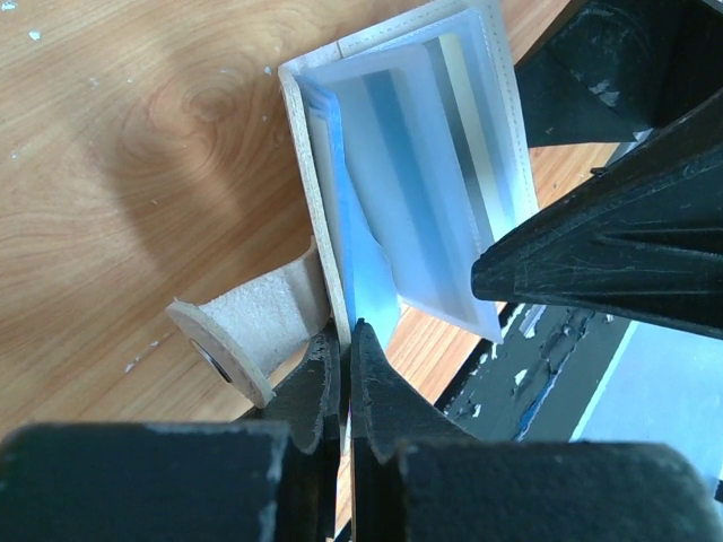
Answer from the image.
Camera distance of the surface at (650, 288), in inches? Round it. It's roughly 5 in from the lens.
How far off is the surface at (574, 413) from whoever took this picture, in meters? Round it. 0.33 m or so.
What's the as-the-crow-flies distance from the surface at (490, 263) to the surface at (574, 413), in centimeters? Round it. Approximately 25 cm.
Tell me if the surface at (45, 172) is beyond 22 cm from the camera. No
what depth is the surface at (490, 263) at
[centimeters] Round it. It's roughly 13 cm from the lens.
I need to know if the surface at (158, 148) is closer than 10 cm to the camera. No
